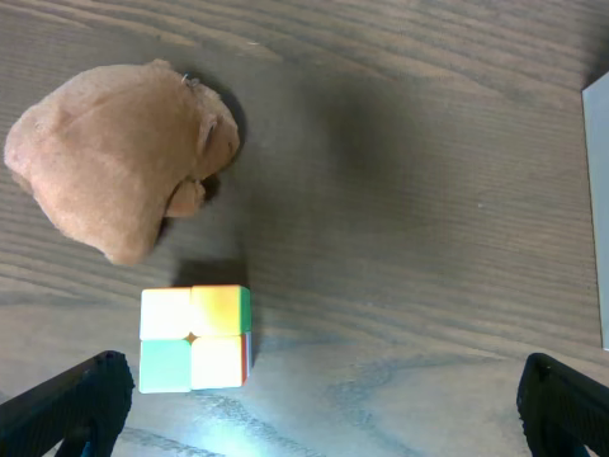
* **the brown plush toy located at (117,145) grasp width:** 0.097 metres
